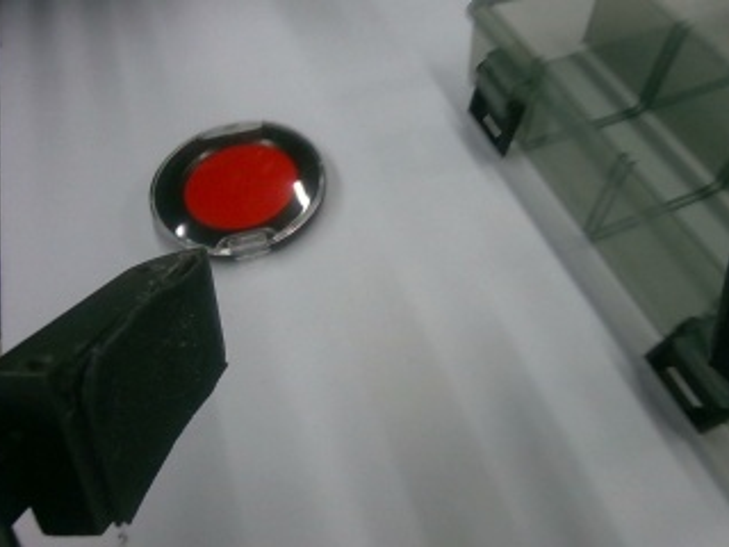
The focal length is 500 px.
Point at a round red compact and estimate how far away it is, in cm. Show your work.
Position in the image: (238, 185)
Opposite edges: (151, 190), (322, 190)
Size in pixels = 322 - 151 = 171 px
Real size ~ 6.0 cm
Depth = focal length * real size / size in pixels = 500 * 6.0 / 171 = 17.5 cm
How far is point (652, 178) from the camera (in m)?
0.19
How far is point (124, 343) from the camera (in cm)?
6.2
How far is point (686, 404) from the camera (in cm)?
14.0
